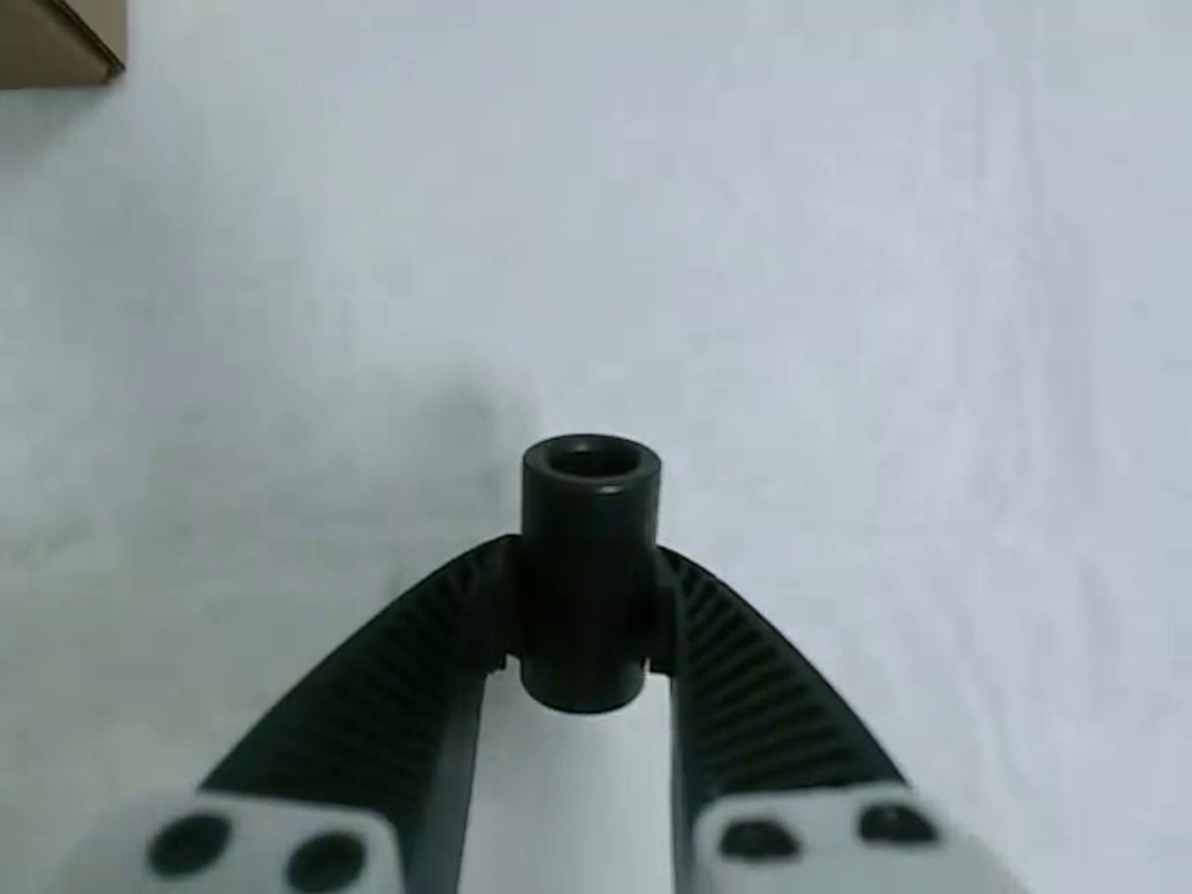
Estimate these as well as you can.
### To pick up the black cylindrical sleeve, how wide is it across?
0.9 inches.

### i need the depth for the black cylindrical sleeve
4.6 inches.

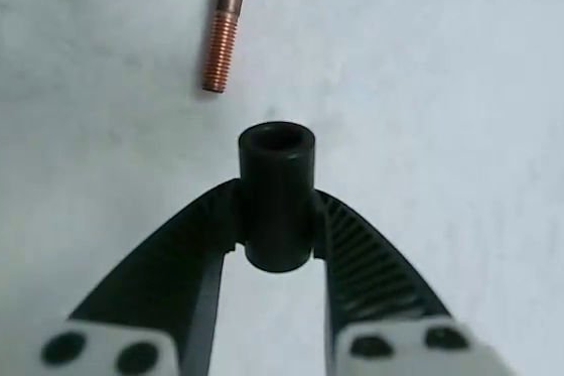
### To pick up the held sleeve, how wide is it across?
0.8 inches.

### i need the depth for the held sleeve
4.5 inches.

